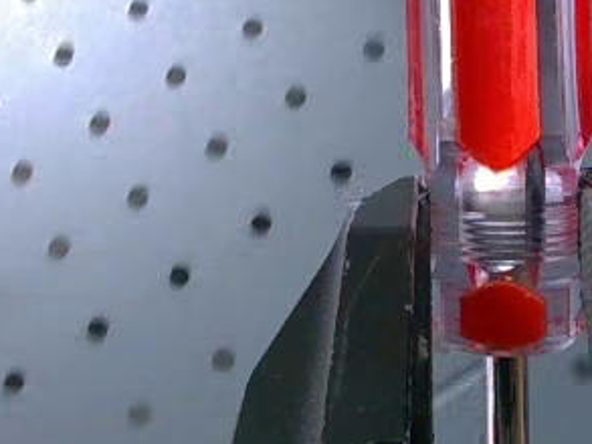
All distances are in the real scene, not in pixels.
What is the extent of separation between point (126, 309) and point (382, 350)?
183mm

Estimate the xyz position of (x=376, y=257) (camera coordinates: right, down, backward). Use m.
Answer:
(0.008, 0.003, -0.081)

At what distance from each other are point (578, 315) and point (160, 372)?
16.1cm

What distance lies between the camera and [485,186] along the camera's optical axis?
0.10m

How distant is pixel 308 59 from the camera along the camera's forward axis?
0.781ft

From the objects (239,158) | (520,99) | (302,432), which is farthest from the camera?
(239,158)

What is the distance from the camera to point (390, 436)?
0.206ft

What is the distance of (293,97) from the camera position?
9.49 inches

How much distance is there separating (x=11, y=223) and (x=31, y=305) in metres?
0.03

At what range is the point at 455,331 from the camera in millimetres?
102

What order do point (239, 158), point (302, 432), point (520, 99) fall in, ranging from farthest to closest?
point (239, 158)
point (520, 99)
point (302, 432)

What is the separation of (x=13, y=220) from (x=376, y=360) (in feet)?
0.69

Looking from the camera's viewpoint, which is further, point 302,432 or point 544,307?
point 544,307

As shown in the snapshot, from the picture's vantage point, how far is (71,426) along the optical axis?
9.61 inches

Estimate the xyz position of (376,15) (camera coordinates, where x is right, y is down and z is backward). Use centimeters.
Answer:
(2.4, -6.2, -23.3)

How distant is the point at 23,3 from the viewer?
0.26 metres

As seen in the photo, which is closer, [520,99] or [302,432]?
[302,432]

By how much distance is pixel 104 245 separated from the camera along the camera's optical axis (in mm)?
248

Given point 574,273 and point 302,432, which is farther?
point 574,273

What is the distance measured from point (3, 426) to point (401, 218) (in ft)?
0.64

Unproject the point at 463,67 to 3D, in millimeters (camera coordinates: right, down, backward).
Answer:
(21, -19, -97)

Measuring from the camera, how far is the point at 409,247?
8.2 cm
